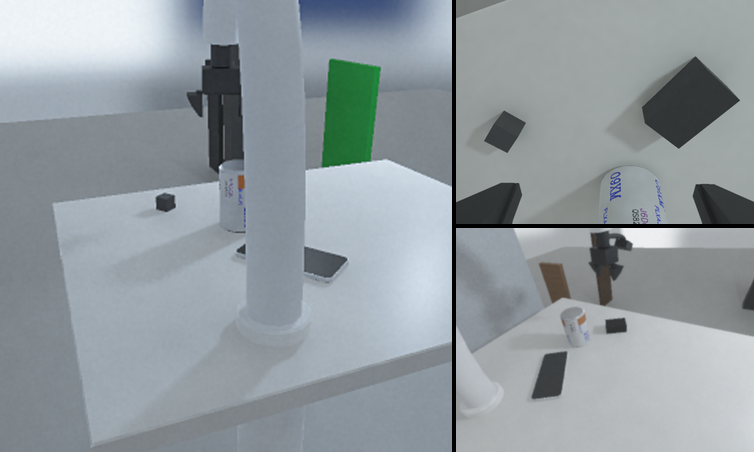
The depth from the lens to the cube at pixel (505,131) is 0.248 m.
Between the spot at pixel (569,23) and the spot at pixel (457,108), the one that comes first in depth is the spot at pixel (569,23).
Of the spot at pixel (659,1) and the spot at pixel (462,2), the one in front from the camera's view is the spot at pixel (659,1).
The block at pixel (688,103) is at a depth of 0.219 m.
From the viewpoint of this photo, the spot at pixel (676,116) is 0.226 m away.
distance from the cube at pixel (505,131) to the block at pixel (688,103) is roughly 0.177 m
